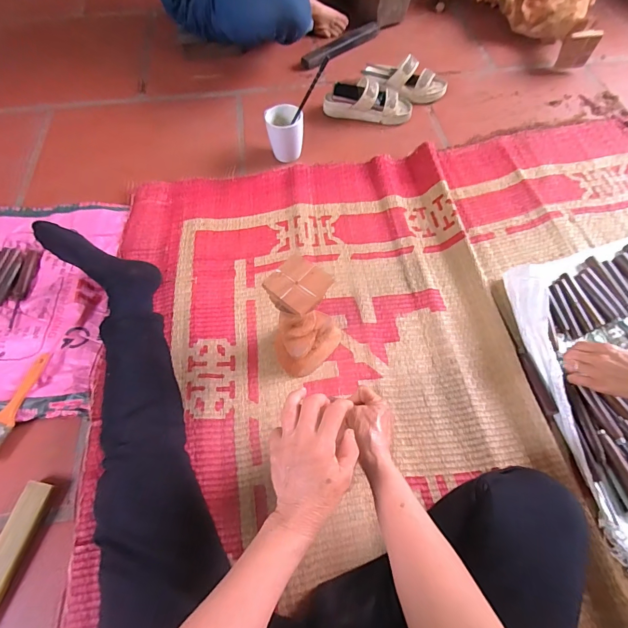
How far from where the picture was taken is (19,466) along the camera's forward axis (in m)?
0.574

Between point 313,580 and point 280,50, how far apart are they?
1.283 m

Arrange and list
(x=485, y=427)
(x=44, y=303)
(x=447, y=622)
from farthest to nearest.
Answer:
1. (x=44, y=303)
2. (x=485, y=427)
3. (x=447, y=622)

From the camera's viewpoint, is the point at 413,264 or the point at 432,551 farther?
the point at 413,264

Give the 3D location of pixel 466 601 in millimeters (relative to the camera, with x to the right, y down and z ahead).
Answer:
(134, 253, 328)

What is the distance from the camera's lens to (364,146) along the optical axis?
925mm

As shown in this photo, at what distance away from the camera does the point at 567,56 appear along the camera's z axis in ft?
3.248

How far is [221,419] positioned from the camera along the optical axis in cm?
60.6

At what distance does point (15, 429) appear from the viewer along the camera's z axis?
585 mm

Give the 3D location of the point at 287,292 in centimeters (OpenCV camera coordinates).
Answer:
(-3.8, -3.1, 53.0)

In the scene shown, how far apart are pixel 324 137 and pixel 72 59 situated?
782 mm

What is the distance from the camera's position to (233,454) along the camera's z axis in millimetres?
584

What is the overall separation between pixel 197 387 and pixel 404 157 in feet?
2.292

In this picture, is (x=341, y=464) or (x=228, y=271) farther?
(x=228, y=271)

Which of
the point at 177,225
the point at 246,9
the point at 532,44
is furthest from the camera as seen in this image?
the point at 532,44

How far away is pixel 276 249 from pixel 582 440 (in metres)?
0.626

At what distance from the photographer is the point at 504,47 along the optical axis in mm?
1109

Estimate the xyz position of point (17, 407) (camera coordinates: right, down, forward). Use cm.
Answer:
(-47.1, 14.8, 59.3)

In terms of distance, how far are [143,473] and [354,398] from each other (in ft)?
0.954

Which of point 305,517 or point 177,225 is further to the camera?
point 177,225

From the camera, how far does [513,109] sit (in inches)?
38.22

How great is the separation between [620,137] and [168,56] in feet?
4.006

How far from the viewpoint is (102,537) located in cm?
42.8
